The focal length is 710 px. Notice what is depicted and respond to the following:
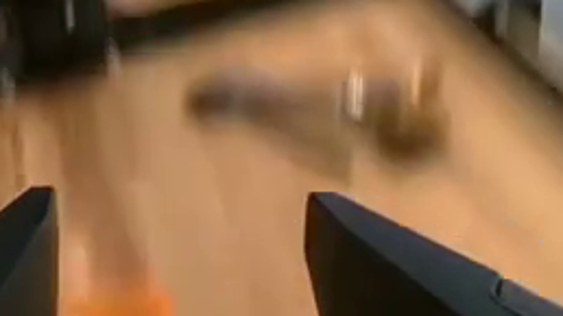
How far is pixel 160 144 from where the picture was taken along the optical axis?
1.936 feet

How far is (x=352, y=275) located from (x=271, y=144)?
48.7 centimetres

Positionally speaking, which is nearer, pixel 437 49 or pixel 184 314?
pixel 184 314

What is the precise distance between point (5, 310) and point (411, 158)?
50.4cm

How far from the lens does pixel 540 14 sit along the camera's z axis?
677mm

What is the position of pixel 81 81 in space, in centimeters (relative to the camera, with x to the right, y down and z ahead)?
(-19.5, -7.4, 66.8)

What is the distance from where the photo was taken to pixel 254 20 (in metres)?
0.718

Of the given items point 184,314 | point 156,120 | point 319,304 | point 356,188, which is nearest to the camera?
point 319,304

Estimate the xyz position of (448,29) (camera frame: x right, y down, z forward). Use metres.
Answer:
(0.146, -0.118, 0.675)

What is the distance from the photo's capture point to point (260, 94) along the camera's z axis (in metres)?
0.626

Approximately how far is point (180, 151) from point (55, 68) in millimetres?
188

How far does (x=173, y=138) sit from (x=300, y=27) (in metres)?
0.187

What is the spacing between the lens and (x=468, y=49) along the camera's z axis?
2.131 ft

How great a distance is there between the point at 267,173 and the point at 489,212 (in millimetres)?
155

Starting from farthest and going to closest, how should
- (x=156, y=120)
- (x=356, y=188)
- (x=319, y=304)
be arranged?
1. (x=156, y=120)
2. (x=356, y=188)
3. (x=319, y=304)

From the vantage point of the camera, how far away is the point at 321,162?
56.1 cm

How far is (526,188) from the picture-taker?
52.7cm

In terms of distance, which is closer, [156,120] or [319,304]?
[319,304]

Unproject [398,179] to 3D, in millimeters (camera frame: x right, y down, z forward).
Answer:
(80, 14, 542)

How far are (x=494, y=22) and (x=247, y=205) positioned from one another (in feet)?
0.926

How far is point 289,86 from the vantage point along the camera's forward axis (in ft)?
2.078

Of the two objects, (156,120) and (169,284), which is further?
(156,120)

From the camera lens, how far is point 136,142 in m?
0.594
